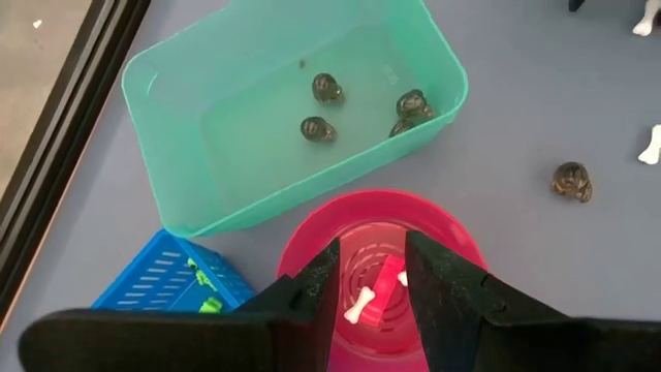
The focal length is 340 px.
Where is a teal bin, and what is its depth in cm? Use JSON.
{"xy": [165, 123], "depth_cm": 23.3}
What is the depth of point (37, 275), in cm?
27.8
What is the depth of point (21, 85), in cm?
124.8
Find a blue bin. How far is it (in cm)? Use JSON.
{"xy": [169, 279], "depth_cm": 23.1}
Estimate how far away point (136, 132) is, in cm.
20.2
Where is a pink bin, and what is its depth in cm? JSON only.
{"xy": [453, 233], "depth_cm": 18.4}
